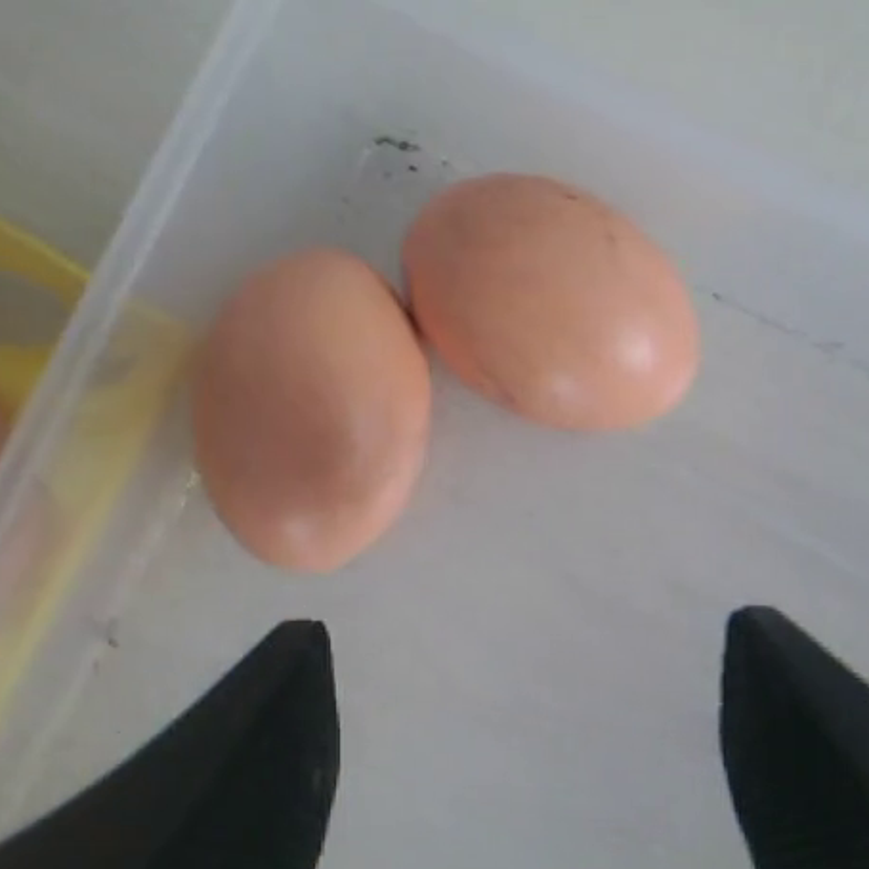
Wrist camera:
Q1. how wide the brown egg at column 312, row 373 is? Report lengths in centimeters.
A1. 4.2 centimeters

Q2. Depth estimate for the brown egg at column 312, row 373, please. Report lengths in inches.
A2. 6.1 inches

